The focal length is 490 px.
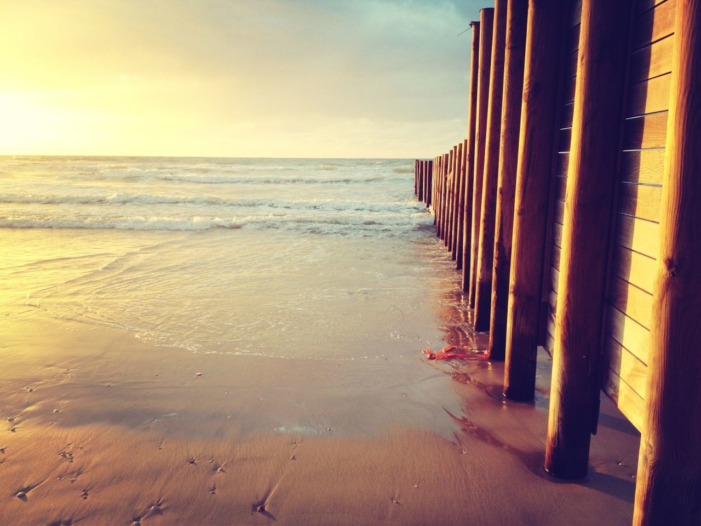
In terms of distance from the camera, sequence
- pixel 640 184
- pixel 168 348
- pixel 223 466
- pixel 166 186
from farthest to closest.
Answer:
pixel 166 186, pixel 168 348, pixel 223 466, pixel 640 184

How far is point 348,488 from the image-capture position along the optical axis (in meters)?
2.76

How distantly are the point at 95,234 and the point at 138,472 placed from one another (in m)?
10.5

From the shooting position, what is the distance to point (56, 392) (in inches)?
153

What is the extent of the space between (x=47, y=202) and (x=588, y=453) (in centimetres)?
2156

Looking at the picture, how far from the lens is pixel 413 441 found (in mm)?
3225

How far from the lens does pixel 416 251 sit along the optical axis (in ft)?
32.1

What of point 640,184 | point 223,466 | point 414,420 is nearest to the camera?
point 640,184

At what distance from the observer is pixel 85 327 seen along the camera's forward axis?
5348mm

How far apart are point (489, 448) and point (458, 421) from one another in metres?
0.36

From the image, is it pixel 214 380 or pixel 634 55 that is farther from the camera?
pixel 214 380

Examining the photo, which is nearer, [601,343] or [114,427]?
[601,343]

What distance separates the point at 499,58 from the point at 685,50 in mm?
2682

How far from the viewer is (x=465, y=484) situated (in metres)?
2.82

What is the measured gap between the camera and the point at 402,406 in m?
3.69

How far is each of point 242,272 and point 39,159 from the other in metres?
73.2

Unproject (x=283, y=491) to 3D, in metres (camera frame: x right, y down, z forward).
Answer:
(-0.37, 1.28, 2.72)

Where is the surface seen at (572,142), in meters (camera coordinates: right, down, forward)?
(1.10, -0.60, 2.41)

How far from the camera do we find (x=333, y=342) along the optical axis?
4.95 metres

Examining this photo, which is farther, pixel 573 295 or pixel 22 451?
pixel 22 451

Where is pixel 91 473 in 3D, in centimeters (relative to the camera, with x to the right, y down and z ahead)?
(-153, 125, 288)

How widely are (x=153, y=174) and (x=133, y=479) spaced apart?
115 feet

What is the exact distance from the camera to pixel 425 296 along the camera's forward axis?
658 centimetres
